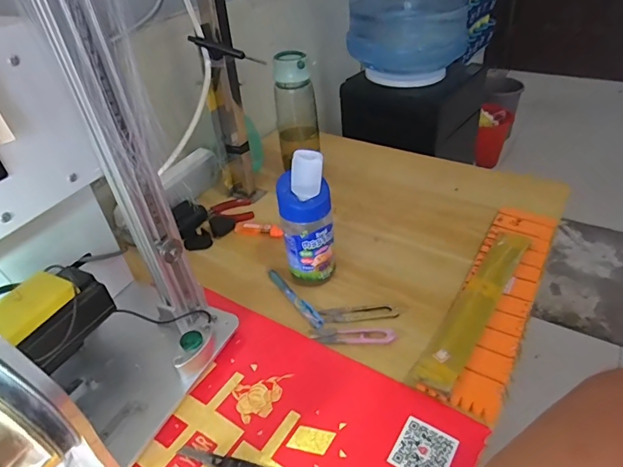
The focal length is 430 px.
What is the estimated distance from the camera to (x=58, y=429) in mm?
295

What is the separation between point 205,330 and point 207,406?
79 millimetres

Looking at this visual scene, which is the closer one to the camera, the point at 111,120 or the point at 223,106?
the point at 111,120

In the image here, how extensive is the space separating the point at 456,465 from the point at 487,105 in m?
1.836

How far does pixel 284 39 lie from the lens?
40.65 inches

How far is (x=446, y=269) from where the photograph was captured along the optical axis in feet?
1.870

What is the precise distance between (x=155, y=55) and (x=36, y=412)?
585 millimetres

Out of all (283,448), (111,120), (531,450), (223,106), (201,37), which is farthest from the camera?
(223,106)

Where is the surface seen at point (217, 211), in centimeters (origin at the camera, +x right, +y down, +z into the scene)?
(-15.4, -3.7, 72.9)

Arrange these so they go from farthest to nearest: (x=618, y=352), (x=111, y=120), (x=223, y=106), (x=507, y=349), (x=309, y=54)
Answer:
(x=618, y=352)
(x=309, y=54)
(x=223, y=106)
(x=507, y=349)
(x=111, y=120)

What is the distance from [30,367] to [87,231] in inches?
9.64

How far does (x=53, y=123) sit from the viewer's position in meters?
0.414

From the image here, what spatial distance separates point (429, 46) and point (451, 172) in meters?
0.319

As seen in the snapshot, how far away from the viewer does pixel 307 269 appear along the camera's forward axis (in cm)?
56.2

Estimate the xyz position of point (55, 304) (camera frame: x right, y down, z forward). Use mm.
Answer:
(-231, 64, 408)

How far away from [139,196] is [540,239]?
51.6 centimetres

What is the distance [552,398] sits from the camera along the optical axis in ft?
3.764

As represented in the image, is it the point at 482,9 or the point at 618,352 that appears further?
the point at 482,9

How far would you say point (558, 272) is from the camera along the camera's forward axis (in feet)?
4.809

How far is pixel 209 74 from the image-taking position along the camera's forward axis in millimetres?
631

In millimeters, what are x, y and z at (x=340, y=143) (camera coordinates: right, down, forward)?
(58, -179, 858)

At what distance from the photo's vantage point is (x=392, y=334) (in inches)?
19.84

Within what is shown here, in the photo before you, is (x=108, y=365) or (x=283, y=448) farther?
(x=108, y=365)
